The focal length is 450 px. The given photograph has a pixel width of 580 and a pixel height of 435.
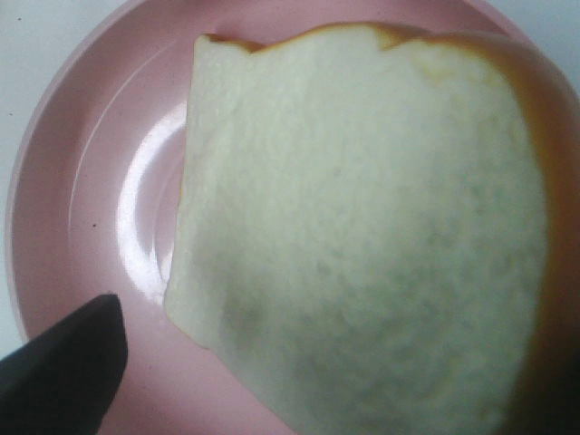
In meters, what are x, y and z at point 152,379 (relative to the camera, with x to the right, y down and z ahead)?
(-0.059, 0.076, 0.195)

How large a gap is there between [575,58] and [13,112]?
0.225 metres

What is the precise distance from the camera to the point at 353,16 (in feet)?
0.542

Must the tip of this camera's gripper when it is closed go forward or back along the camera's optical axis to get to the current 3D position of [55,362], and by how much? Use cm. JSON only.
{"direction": "back", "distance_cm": 3.3}

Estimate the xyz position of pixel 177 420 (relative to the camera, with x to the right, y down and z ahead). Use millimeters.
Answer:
(-48, 92, 194)

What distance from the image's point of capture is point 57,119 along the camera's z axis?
0.543ft

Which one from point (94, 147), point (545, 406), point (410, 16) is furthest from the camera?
point (94, 147)

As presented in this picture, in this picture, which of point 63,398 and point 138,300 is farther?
point 138,300

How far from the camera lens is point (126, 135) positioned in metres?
0.182

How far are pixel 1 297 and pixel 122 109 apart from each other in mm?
107

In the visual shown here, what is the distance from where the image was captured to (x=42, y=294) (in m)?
0.176

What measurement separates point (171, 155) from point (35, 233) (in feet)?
0.191

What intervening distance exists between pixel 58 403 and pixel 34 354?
0.036 ft

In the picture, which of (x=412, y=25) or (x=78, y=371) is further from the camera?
(x=412, y=25)

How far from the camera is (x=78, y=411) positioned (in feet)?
0.315

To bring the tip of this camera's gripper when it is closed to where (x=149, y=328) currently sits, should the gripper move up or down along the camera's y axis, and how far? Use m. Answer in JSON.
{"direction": "down", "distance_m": 0.023}

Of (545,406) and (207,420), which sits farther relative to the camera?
(207,420)

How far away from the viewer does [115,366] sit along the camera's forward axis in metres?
0.114

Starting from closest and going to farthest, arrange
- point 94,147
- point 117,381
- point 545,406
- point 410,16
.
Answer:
point 545,406 < point 117,381 < point 410,16 < point 94,147

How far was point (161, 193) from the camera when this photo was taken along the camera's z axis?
186mm

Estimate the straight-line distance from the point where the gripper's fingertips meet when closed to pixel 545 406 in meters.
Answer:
0.059

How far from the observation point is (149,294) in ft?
0.634

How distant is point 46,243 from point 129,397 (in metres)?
0.072

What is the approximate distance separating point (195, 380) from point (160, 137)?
0.343 ft

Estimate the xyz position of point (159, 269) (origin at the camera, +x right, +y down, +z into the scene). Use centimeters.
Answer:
(-5.4, 2.8, 19.0)

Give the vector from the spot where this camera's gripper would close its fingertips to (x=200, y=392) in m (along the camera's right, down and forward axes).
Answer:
(-0.039, 0.051, 0.076)

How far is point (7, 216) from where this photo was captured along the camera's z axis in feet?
0.540
